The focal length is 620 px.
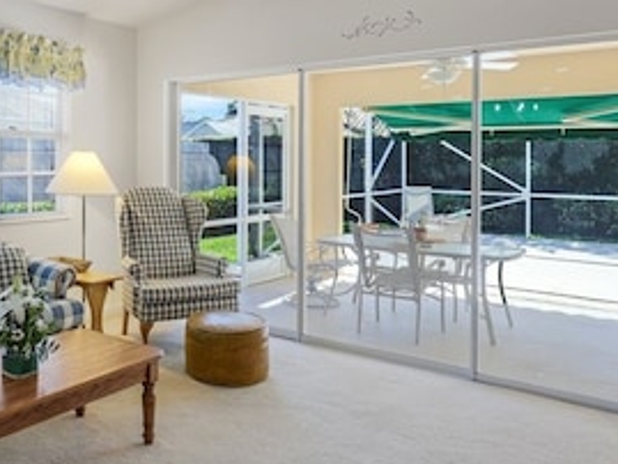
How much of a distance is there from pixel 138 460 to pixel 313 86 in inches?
116

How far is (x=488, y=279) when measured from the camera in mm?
4401

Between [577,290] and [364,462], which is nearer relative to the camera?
[364,462]

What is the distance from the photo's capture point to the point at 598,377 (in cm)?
414

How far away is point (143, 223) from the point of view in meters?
4.58

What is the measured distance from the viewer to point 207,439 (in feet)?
10.0

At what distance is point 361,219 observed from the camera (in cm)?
471

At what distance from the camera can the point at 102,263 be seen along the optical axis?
5097mm

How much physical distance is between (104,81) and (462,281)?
315cm

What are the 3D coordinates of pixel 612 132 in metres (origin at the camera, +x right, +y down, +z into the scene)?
(1.77, -0.64, 4.20)

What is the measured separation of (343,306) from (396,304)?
40cm

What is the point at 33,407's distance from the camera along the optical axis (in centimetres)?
229

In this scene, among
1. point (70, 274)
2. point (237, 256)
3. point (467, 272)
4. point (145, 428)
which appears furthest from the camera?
point (237, 256)

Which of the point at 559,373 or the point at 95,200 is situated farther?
the point at 95,200

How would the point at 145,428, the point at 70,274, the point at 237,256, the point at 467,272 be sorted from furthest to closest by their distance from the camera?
the point at 237,256 > the point at 467,272 > the point at 70,274 > the point at 145,428

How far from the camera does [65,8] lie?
174 inches

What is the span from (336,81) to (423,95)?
66 cm

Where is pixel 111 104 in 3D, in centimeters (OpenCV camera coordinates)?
(-171, -110, 504)

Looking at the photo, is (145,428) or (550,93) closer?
(145,428)

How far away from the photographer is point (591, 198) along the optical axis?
14.2 ft

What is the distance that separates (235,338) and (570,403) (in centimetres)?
188

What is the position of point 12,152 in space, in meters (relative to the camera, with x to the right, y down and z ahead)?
(-2.22, -0.59, 4.27)

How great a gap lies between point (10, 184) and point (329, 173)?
2.40m
